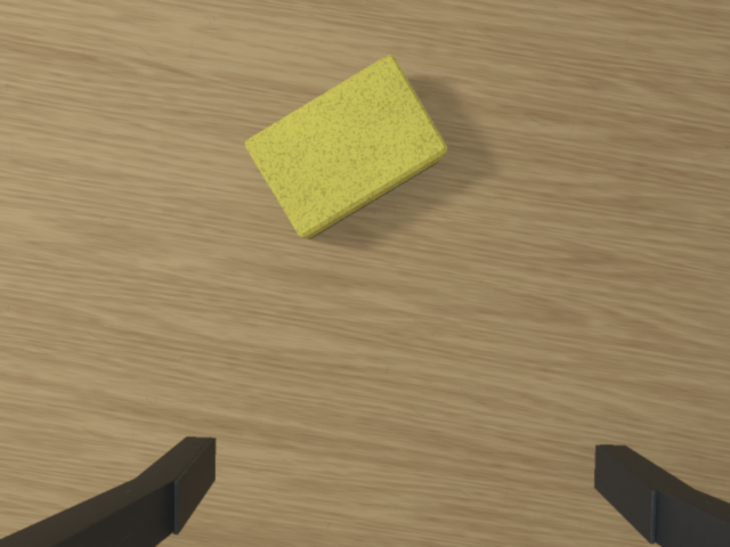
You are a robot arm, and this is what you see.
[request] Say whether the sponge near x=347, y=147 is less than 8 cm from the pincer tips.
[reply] No.
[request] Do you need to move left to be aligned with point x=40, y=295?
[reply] Yes.
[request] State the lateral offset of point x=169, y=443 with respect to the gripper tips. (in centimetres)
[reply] Left 12.1 cm.
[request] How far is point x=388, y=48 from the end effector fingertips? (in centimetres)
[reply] 21.9 cm.
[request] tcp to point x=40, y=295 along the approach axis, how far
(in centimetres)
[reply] 13.6 cm.
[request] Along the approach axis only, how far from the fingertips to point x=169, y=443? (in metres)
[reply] 0.137 m.
